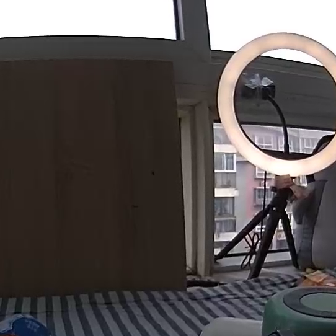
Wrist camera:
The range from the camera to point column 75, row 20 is 69.1 centimeters.
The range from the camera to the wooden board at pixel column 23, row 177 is 57.0 centimeters.
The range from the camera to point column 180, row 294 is 56.5 centimeters.
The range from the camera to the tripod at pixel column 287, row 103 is 74.5 centimeters.
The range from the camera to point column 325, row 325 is 16.6 centimeters.
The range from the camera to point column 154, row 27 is 73.7 centimeters.
